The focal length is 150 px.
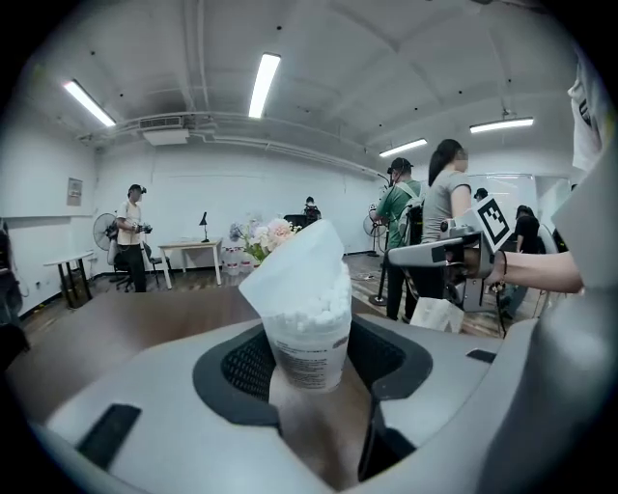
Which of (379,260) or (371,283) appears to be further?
(379,260)

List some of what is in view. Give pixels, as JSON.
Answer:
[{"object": "cotton swab container", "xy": [310, 345]}, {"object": "lid", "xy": [294, 263]}, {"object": "swabs", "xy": [316, 307]}]

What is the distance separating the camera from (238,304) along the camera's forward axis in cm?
47.2

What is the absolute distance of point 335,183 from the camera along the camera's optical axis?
3867 millimetres

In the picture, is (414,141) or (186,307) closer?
(186,307)

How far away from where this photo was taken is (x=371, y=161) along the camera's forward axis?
4101 mm

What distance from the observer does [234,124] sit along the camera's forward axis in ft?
7.649

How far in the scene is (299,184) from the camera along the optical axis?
11.140 feet

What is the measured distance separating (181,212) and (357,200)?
456.3cm

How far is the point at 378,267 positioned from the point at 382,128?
3602 mm

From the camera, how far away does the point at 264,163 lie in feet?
9.643

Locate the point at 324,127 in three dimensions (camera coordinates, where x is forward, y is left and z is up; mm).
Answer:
(3182, -399, 3070)

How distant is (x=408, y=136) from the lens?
9.801ft

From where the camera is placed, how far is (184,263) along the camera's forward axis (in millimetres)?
2505

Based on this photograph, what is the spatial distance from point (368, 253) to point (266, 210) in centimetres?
343.0

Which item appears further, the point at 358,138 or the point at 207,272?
the point at 358,138

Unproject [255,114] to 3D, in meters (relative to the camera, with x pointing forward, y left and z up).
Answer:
(1.678, 0.814, 1.979)

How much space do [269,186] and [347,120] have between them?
8.202ft
